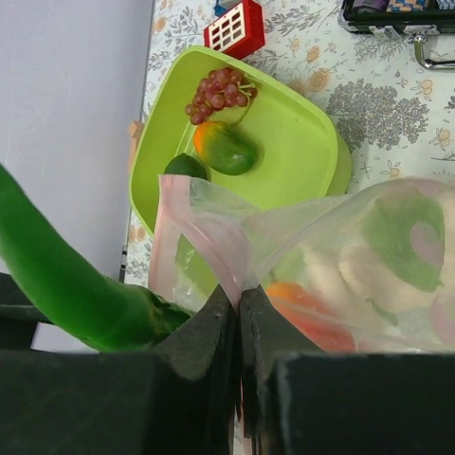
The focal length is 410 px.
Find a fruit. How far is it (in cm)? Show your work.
Pixel: (227, 152)
Endpoints: (208, 165), (238, 132)
Apparent span = sqrt((238 - 208)^2 + (165 - 132)^2) = 45 px
True span: about 6.2 cm
Depth = focal length * true span / apparent span = 410 * 6.2 / 45 = 56.5 cm
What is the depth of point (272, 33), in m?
0.584
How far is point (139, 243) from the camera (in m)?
0.793
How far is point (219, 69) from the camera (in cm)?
59.3
